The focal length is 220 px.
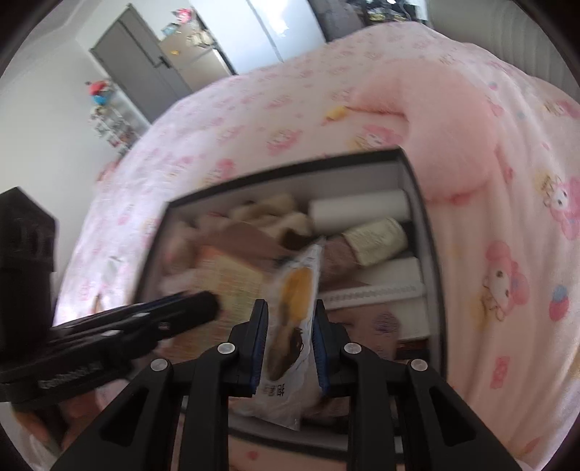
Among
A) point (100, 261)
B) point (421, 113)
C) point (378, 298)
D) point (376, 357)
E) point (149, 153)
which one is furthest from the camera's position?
point (149, 153)

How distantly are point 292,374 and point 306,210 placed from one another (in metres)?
0.174

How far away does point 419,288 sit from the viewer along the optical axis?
15.4cm

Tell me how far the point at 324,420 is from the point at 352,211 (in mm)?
188

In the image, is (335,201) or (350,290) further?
(335,201)

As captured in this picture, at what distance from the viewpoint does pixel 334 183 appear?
21.8cm

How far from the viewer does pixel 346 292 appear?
0.556 ft

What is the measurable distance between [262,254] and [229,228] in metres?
0.038

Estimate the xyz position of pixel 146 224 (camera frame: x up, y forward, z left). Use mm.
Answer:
(57, 476, 351)

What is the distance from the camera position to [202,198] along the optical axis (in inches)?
10.41

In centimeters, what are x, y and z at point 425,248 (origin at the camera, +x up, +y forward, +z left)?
(0.0, 14.3, -10.3)

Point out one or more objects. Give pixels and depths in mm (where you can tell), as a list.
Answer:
- white packet (290,308)
- box (428,232): 131 mm
- grey cabinet (152,62)

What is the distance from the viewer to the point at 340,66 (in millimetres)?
537

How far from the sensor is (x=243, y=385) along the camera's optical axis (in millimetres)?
65

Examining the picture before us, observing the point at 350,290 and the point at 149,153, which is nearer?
the point at 350,290

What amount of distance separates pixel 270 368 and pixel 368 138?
1.191 ft

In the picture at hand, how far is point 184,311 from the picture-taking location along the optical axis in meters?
0.104

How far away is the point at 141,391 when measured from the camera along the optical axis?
5.1 cm
